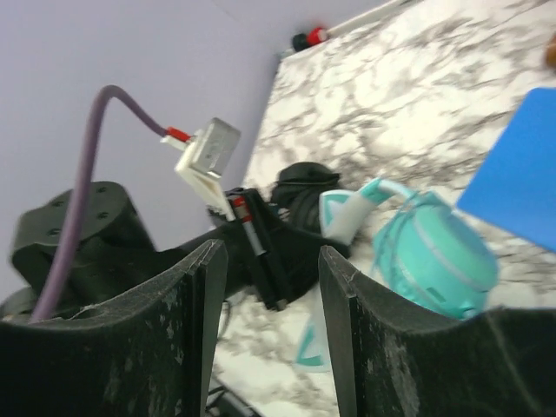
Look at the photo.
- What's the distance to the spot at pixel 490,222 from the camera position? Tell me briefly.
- The spot at pixel 490,222 sits about 375 mm away.
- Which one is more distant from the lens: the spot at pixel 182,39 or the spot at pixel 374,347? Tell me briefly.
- The spot at pixel 182,39 is more distant.
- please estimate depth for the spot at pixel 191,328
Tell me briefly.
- Close to 102 mm.
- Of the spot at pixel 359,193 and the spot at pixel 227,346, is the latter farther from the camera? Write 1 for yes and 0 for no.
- 1
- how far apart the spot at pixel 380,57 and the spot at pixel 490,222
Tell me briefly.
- Straight line: 350 mm.
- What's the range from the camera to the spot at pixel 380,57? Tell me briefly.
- It's 581 mm away.
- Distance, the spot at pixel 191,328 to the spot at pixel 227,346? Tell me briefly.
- Approximately 578 mm.
